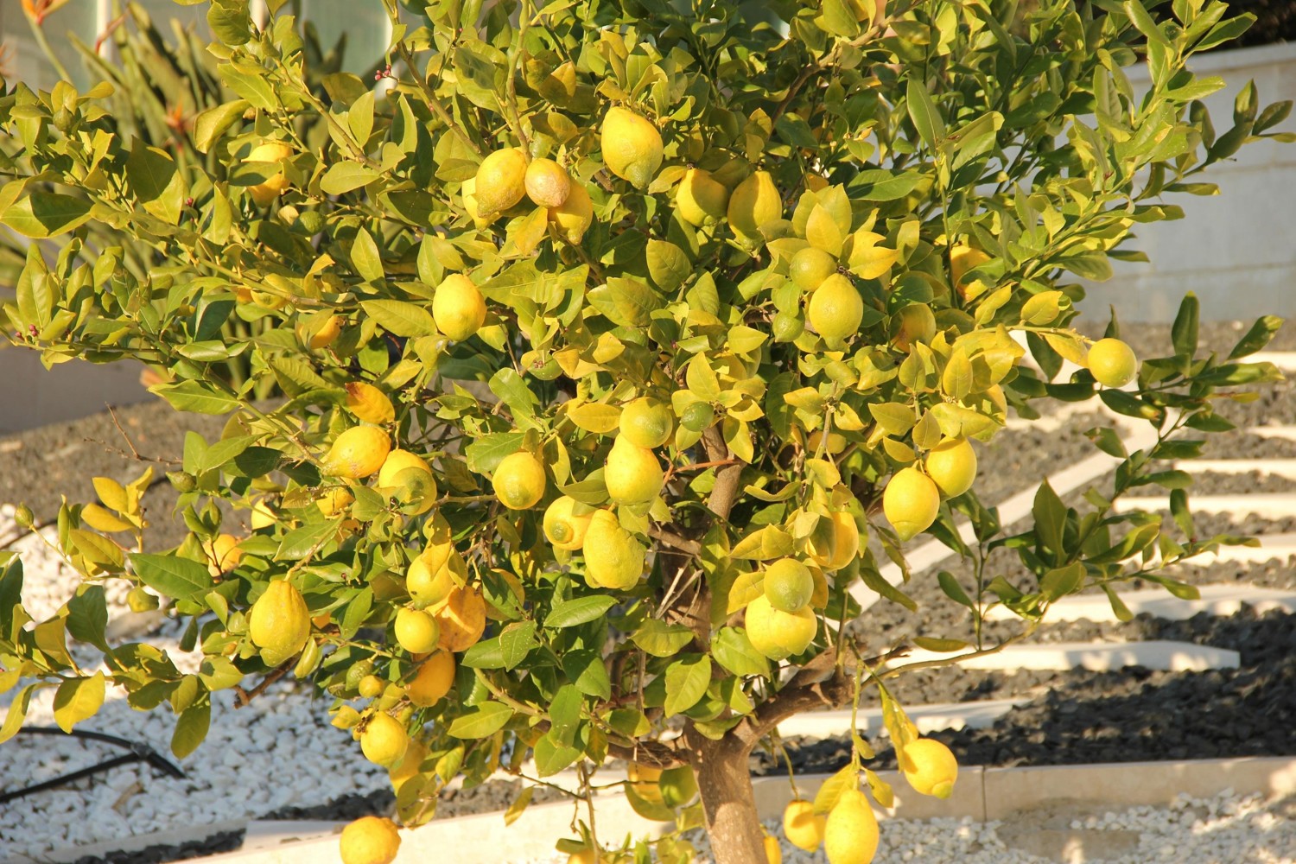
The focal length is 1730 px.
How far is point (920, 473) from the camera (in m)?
1.613
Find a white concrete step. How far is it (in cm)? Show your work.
Position in the image: (1093, 656)
Opposite edges: (891, 663), (1238, 656)
Size in the image = √((1238 − 891)² + (663 − 656)²) = 347 px
True size ≈ 76.2 cm
Depth = focal length × true size / size in the image = 1730 × 76.2 / 347 = 379.9 cm
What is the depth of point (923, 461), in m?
1.651
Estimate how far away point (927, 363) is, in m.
1.526
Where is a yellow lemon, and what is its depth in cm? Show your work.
Position in the image: (630, 147)
Opposite edges: (613, 108), (647, 187)
Size in the image = √((647 − 613)² + (187 − 108)²) = 86 px
True size ≈ 7.6 cm
Depth = focal length × true size / size in the image = 1730 × 7.6 / 86 = 152.9 cm
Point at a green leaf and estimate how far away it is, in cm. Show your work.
Position in the image: (196, 398)
Opposite edges: (149, 388), (238, 406)
Size in the image = √((238 − 149)² + (406 − 388)²) = 91 px
True size ≈ 9.1 cm
Depth = focal length × true size / size in the image = 1730 × 9.1 / 91 = 173.0 cm
